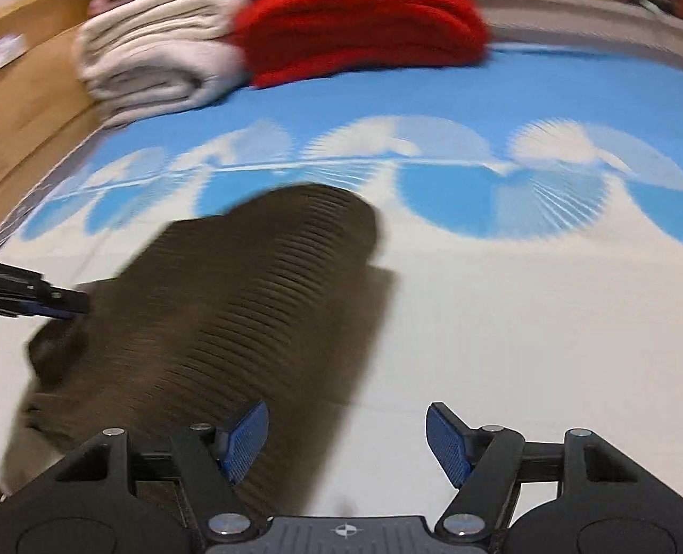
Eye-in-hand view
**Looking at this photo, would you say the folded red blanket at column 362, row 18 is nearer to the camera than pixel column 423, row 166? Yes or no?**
no

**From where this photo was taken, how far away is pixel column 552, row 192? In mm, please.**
435 millimeters

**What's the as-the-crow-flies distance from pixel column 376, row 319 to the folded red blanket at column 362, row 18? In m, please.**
0.740 meters

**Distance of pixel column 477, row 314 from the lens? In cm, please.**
33.4 centimeters

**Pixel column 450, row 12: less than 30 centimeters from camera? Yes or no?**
no

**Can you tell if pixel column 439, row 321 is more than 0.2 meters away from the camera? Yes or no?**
yes

